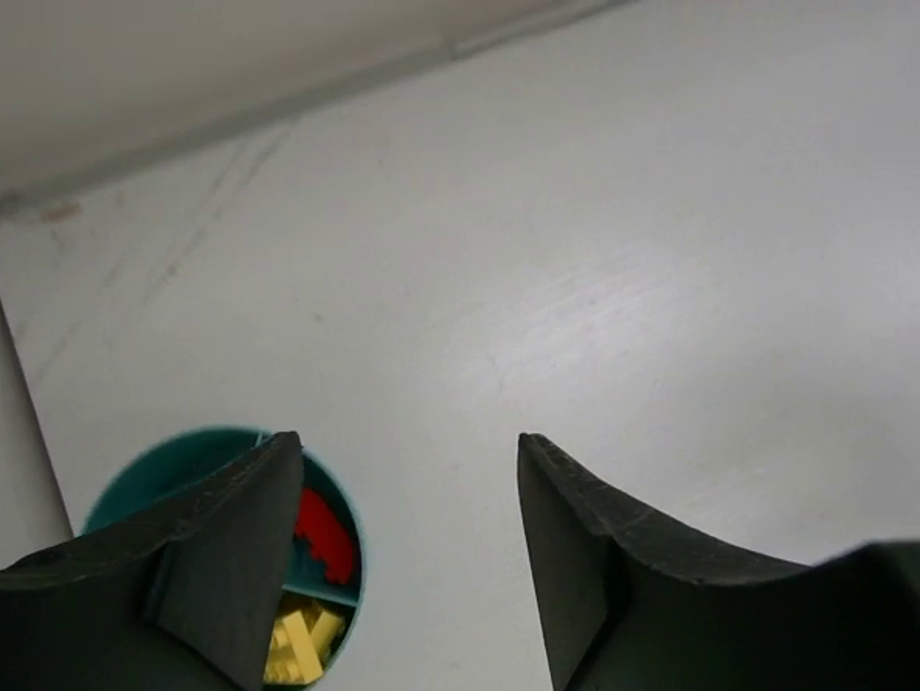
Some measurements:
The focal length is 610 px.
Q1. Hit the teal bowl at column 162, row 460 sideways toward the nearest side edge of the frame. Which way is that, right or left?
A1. Left

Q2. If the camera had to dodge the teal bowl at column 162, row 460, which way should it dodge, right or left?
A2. Right

